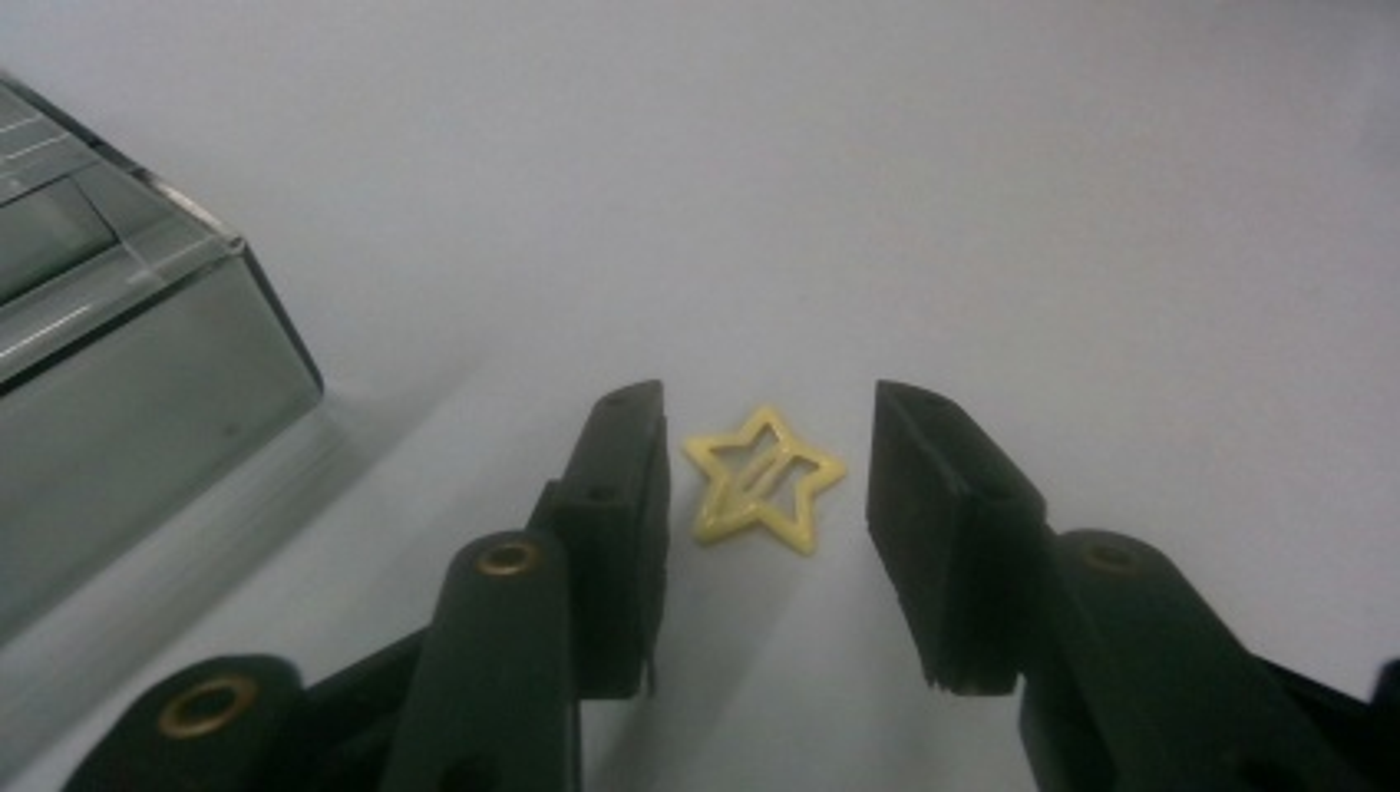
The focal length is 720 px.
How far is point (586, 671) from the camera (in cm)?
7.8
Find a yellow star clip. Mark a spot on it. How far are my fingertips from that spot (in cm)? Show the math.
Where the fingertips would meet: pixel (761, 444), depth ≈ 11.4 cm
Yellow star clip: pixel (761, 486), depth ≈ 13.3 cm
Ahead = object depth − fingertip depth = 13.3 − 11.4 = 1.9 cm
Right of the fingertips ≈ 0.2 cm
Down from the fingertips ≈ 0.9 cm
Straight-line distance = √(ahead² + right² + down²) = √(1.9² + 0.2² + 0.9²) = 2.1 cm
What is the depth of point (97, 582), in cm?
11.3
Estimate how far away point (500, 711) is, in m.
0.051
